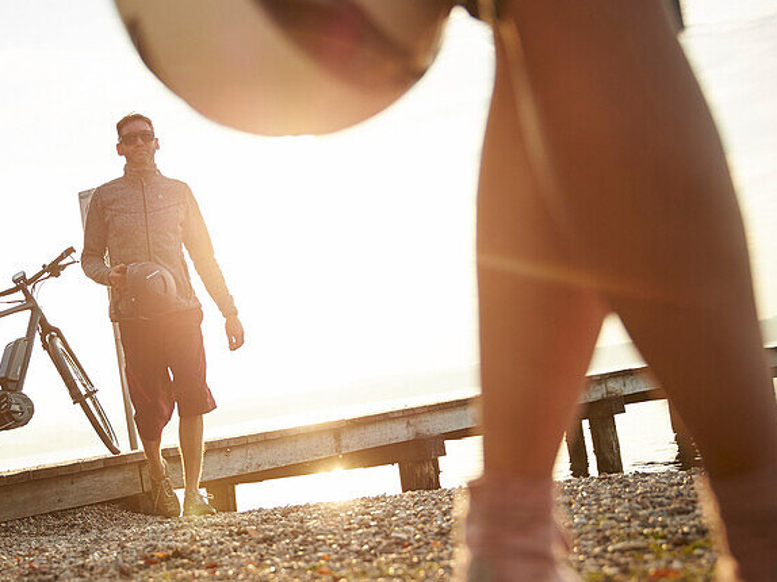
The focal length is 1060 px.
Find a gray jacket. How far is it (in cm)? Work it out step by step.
Position in the image: (150, 237)
Edges: (94, 192), (237, 307)
Size in the image = √((237 - 94)² + (307 - 192)²) = 184 px
Actual size ≈ 79.7 cm
Distance from the camera = focal length × actual size / size in the image = 1060 × 79.7 / 184 = 459.1 cm
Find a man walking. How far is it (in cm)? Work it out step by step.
Position in the image: (159, 302)
Edges: (131, 114), (188, 513)
Size in the image = √((188 - 131)² + (513 - 114)²) = 403 px
Actual size ≈ 173.1 cm
Distance from the camera = focal length × actual size / size in the image = 1060 × 173.1 / 403 = 455.3 cm
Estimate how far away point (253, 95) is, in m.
1.609
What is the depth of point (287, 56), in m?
1.565
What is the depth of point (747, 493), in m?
1.402
